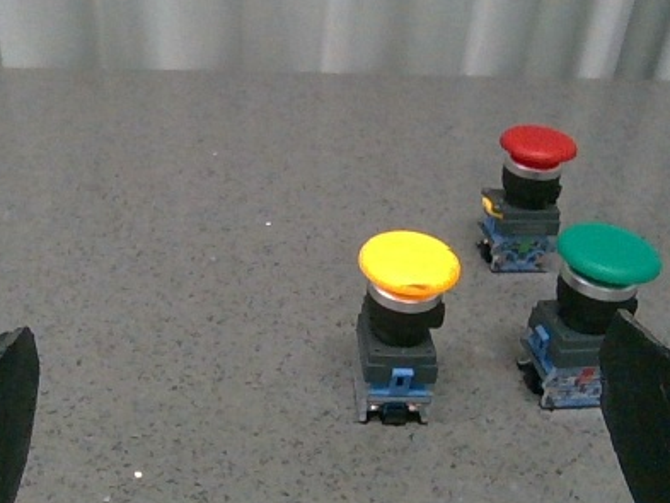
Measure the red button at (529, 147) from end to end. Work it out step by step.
Physical span ~ 3.6 cm
Opposite edges: (503, 147), (577, 147)
Span in pixels = 577 - 503 = 74 px
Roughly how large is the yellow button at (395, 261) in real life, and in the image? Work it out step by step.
Physical span ~ 3.8 cm
Opposite edges: (360, 253), (459, 277)
Span in pixels = sqrt((459 - 360)**2 + (277 - 253)**2) = 102 px
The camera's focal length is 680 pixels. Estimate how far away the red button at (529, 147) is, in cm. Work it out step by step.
Depth = focal length * physical span / span in pixels = 680 * 3.6 / 74 = 33.1 cm
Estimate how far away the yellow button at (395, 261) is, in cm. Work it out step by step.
Depth = focal length * physical span / span in pixels = 680 * 3.8 / 102 = 25.3 cm
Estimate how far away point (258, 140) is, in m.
0.532
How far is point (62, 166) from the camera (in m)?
0.490
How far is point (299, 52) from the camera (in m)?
0.679
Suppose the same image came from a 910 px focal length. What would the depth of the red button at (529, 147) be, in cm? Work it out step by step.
Depth = focal length * physical span / span in pixels = 910 * 3.6 / 74 = 44.3 cm
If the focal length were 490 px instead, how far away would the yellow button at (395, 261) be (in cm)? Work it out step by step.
Depth = focal length * physical span / span in pixels = 490 * 3.8 / 102 = 18.3 cm
